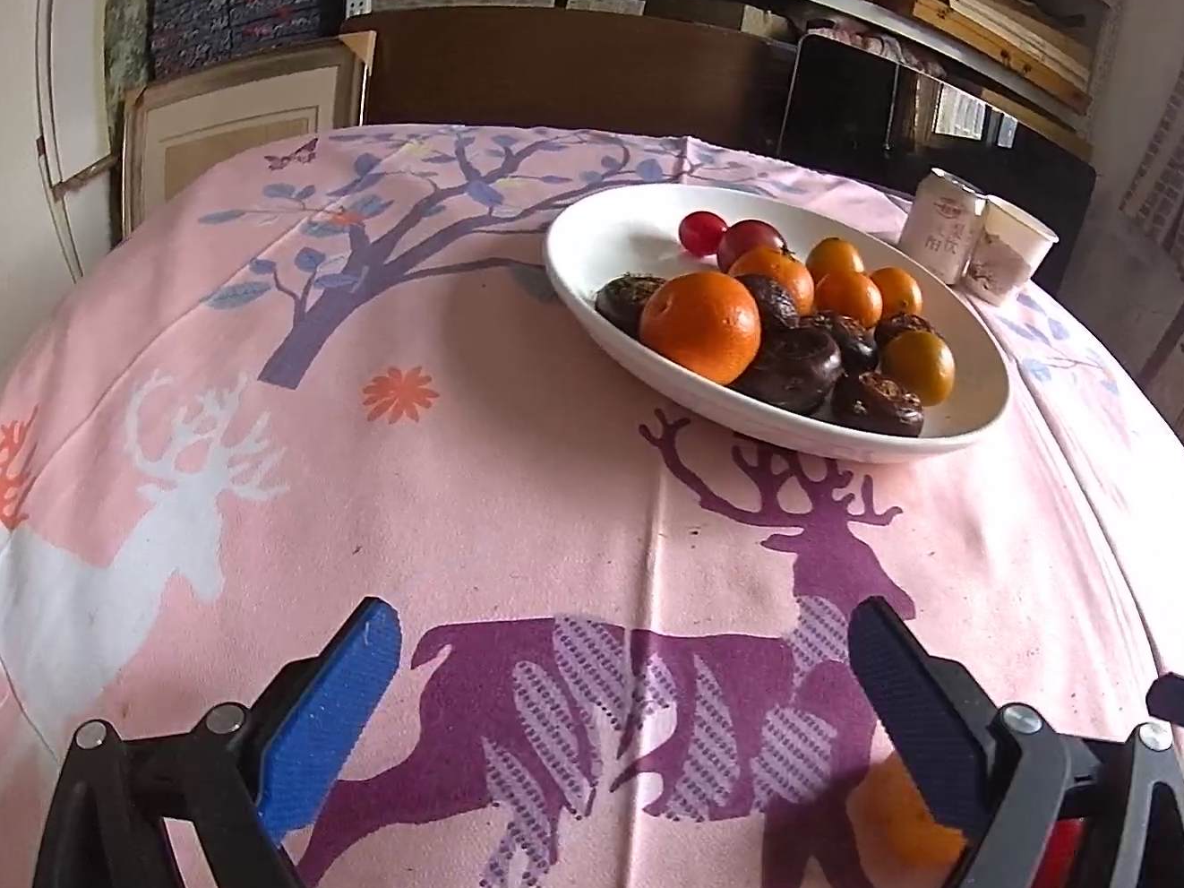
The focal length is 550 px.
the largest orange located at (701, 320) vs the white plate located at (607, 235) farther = the white plate
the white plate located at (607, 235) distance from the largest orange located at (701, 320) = 14.6 cm
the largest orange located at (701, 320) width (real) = 4.2 cm
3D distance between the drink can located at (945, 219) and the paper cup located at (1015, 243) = 6.7 cm
